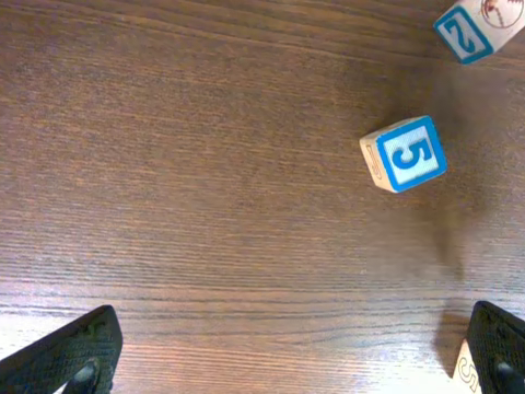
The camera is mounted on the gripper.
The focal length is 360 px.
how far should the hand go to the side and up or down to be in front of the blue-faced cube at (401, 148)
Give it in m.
Right by 0.052 m, up by 0.017 m
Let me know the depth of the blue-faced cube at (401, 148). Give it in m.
0.174 m
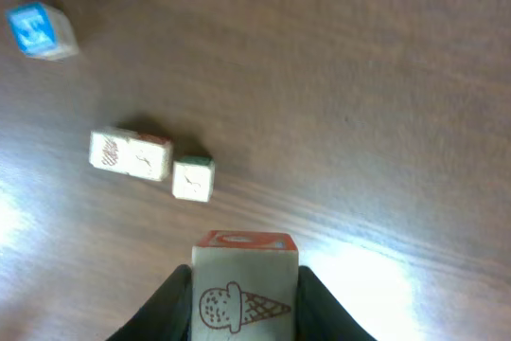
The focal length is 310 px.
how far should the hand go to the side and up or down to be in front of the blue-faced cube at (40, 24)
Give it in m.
Left by 0.157 m, up by 0.076 m
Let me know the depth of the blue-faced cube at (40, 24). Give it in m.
0.234 m
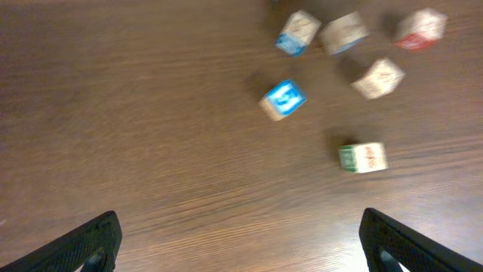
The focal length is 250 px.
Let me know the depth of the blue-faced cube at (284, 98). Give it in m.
0.260 m
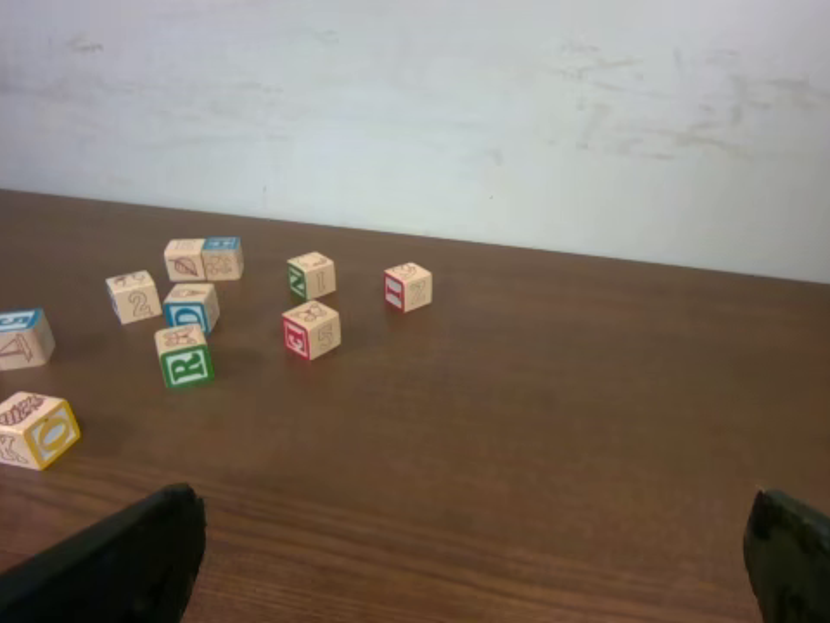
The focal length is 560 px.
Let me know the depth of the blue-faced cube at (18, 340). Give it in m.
0.380 m
